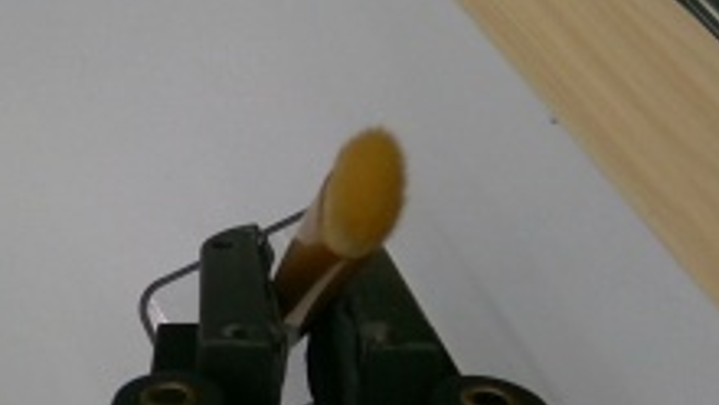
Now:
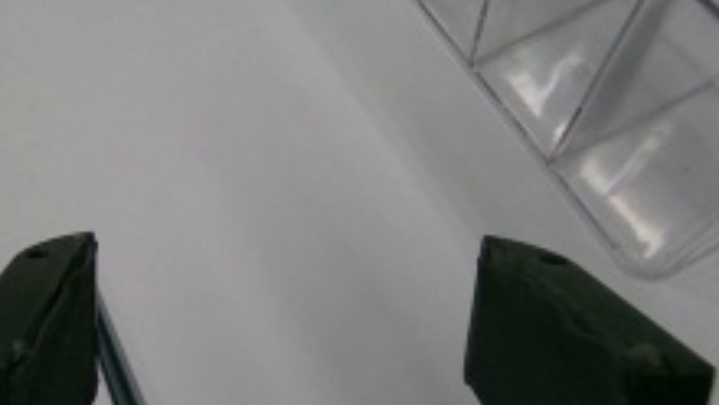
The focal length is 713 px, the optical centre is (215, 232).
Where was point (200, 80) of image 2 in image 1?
out of view
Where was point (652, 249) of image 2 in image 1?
out of view
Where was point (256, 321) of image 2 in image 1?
out of view
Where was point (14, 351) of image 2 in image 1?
on the gripper
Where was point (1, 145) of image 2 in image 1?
out of view
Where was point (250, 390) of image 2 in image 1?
out of view
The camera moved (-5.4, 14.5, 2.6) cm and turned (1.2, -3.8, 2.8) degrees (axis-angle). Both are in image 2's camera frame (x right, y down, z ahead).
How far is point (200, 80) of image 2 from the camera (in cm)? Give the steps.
Same point in image 1: out of view, so can't triangulate
Estimated depth ≈ 24.7 cm
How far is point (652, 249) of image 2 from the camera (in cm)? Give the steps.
Same point in image 1: out of view, so can't triangulate
Estimated depth ≈ 19.7 cm
